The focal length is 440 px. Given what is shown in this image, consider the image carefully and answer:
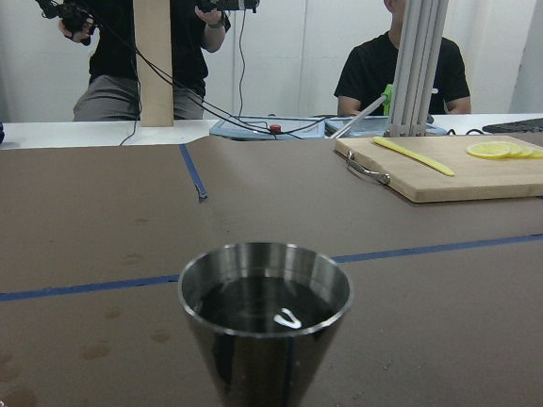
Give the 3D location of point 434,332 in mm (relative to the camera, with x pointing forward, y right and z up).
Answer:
(290, 107, -84)

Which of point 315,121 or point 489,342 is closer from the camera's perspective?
point 489,342

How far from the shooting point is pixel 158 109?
1246mm

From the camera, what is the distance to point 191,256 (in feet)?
1.205

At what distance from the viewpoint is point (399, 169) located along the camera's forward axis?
0.560 meters

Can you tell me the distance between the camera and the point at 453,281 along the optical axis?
35.0 cm

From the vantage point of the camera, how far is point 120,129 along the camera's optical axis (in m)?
1.215

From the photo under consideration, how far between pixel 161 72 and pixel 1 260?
96.6 cm

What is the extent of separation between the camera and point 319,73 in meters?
2.719

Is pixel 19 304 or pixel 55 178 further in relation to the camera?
pixel 55 178

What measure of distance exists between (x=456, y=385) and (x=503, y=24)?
105.65 inches

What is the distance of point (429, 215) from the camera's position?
0.472 metres

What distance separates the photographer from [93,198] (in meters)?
0.476

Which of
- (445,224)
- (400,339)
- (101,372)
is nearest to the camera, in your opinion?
(101,372)

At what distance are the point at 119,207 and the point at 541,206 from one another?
1.547 ft

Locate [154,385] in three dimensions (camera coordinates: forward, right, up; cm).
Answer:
(23.6, -6.3, -9.9)

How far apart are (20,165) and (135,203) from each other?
0.721 feet

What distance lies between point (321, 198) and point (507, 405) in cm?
30.1

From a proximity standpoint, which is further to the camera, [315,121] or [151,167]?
[315,121]

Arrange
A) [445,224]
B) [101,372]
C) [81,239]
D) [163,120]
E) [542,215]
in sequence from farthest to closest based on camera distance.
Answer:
[163,120]
[542,215]
[445,224]
[81,239]
[101,372]

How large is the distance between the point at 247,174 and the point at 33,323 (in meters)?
0.340

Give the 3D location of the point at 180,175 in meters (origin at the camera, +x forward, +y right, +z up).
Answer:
(0.559, -0.117, 0.036)

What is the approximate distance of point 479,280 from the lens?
0.354 meters
